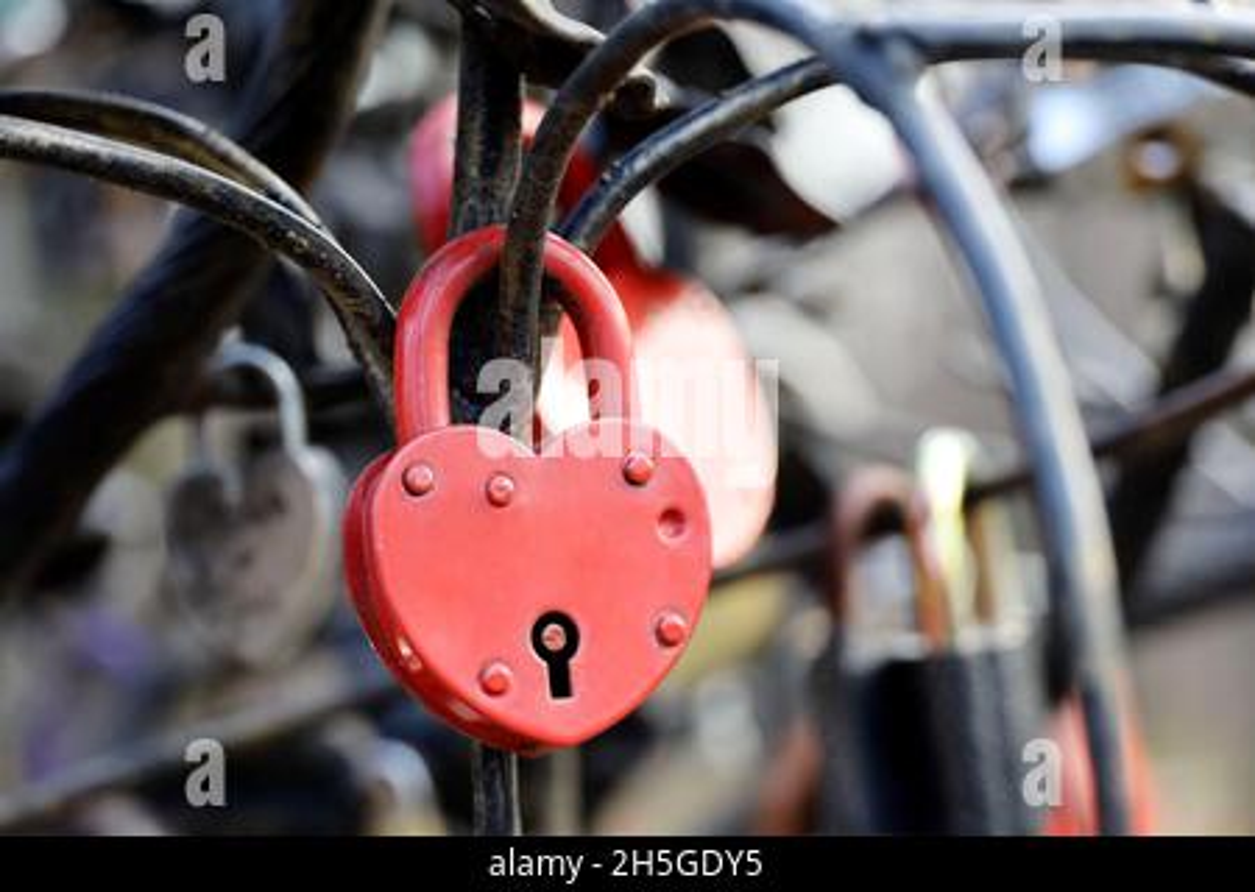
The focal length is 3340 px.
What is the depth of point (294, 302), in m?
0.818
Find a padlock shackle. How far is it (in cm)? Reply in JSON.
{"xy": [453, 294], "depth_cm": 54.3}
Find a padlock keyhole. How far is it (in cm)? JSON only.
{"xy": [556, 650], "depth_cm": 53.0}
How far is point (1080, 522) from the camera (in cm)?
43.7
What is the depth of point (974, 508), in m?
1.034
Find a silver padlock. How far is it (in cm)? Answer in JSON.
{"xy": [257, 533], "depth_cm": 78.7}
